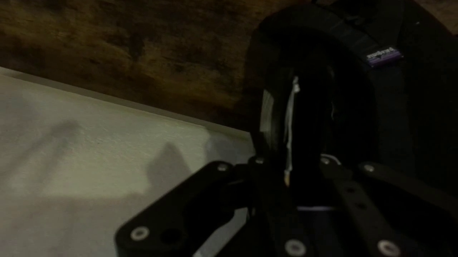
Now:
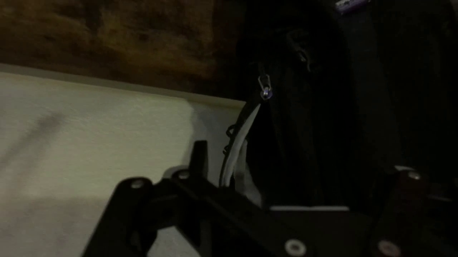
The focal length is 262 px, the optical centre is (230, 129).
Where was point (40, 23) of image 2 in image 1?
[88, 48]
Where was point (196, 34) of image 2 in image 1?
[230, 70]
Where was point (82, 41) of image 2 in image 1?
[123, 67]
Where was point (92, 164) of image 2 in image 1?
[117, 188]
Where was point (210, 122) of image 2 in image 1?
[232, 156]
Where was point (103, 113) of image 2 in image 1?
[133, 136]
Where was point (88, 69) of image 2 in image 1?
[124, 92]
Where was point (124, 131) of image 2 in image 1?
[150, 157]
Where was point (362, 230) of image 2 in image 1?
on the gripper
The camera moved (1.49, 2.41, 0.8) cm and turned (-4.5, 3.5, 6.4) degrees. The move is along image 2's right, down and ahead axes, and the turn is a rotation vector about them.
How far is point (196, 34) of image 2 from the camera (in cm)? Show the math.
Match in image 1: (230, 70)
Lens distortion: small
Corrected for the turn = (230, 70) rotated by (4.5, -3.5, -6.4) degrees = (206, 49)
Shift in y = 49 − 34 = 15 px
Pixels from centre = 49 − 129 = -80 px
Depth = (focal length × move down − pixels from centre × move ahead) / shift = (262 × 2.41 − (-80) × 0.8) / 15 = (631.42 − (-64)) / 15 = 695.42 / 15 = 46.4 cm
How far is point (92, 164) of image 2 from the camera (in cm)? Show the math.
Match in image 1: (117, 188)
Lens distortion: small
Corrected for the turn = (117, 188) rotated by (4.5, -3.5, -6.4) degrees = (106, 181)
Shift in y = 181 − 164 = 17 px
Pixels from centre = 181 − 129 = 52 px
Depth = (focal length × move down − pixels from centre × move ahead) / shift = (262 × 2.41 − 52 × 0.8) / 17 = (631.42 − 41.6) / 17 = 589.82 / 17 = 34.7 cm
